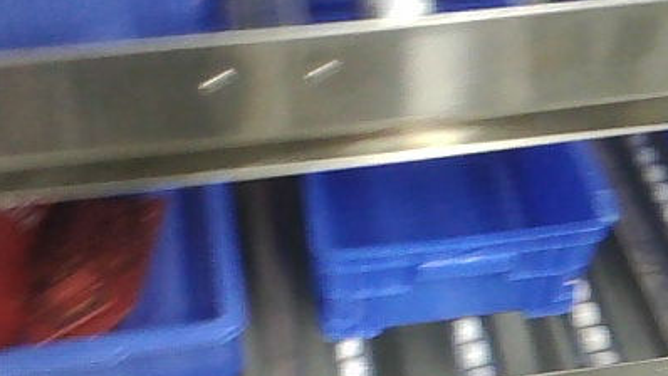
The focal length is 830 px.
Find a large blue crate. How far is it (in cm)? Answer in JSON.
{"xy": [460, 220], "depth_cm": 102.7}
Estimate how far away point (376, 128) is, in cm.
49.9
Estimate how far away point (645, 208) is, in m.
1.144
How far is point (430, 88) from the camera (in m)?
0.478
